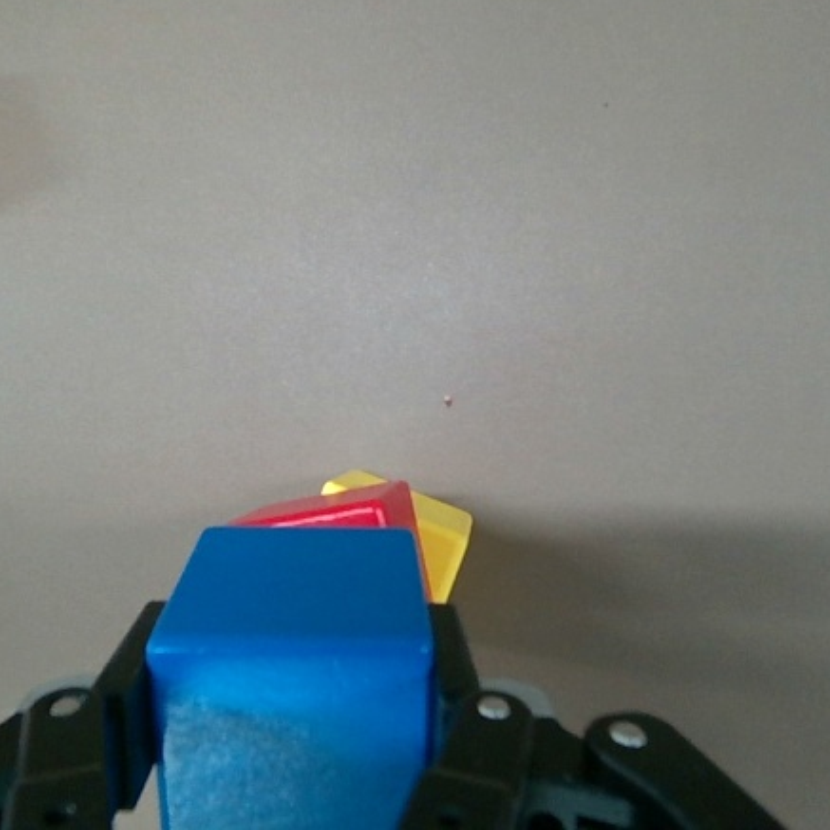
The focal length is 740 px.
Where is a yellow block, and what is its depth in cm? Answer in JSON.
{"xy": [445, 527], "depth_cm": 25.6}
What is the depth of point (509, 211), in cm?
28.0
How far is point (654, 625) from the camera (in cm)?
26.7
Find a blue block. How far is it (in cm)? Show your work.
Position in the image: (293, 641)
Opposite edges: (152, 679), (432, 679)
Apparent size = 432 - 152 = 280 px
Real size ~ 4.7 cm
Depth = focal length * real size / apparent size = 740 * 4.7 / 280 = 12.4 cm
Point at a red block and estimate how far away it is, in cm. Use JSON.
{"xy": [377, 506], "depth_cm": 19.9}
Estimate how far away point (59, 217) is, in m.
0.32
